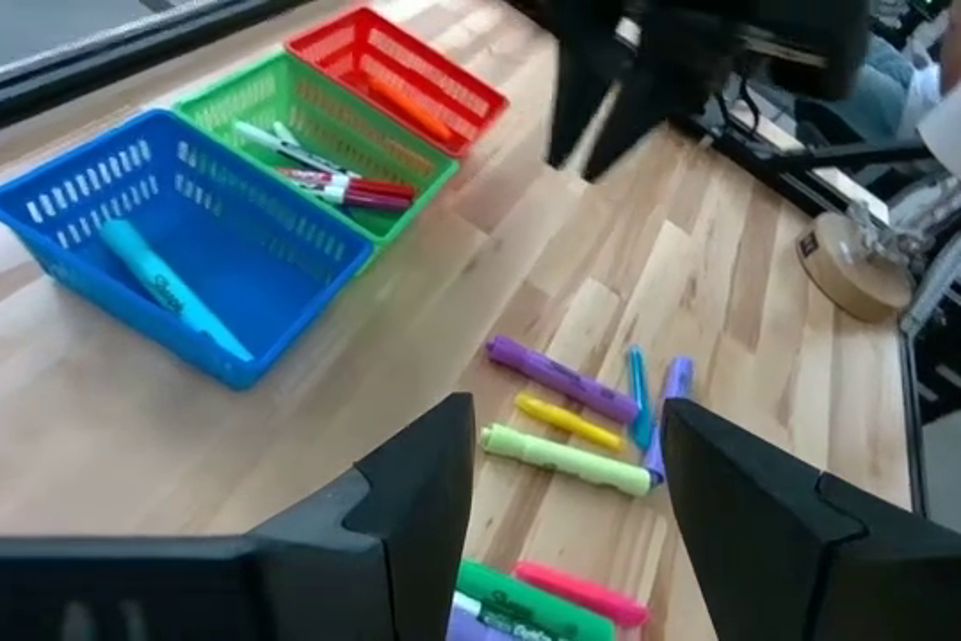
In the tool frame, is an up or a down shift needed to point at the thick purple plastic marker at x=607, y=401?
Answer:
down
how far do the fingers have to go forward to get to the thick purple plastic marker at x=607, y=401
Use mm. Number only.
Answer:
279
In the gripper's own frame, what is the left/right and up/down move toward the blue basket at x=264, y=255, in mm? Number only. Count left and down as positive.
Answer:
184, 31
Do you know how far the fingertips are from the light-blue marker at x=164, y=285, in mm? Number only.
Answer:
303
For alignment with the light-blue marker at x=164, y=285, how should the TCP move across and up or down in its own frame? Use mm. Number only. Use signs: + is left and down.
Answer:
214, 33
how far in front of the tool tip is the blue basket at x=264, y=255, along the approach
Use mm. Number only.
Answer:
274
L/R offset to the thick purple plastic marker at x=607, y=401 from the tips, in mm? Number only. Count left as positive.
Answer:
-47
